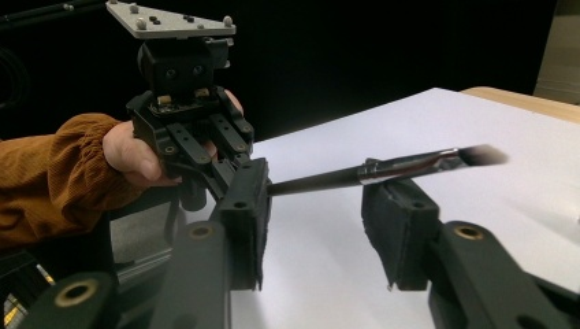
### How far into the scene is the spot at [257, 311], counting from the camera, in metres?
About 0.230 metres.

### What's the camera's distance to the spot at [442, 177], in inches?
About 12.8 inches.

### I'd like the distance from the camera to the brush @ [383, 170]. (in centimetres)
About 7.3 centimetres.

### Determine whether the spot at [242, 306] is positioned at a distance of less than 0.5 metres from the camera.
Yes.

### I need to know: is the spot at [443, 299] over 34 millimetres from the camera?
Yes.

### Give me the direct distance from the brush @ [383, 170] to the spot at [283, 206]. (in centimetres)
About 27.7 centimetres.

